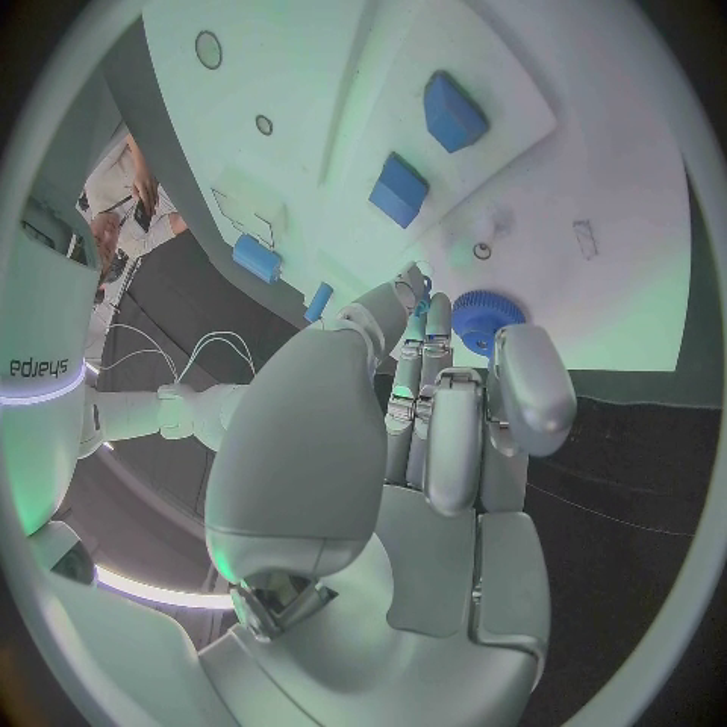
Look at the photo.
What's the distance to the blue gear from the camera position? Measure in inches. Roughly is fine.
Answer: approx. 5 inches
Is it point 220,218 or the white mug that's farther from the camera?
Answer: not in this picture
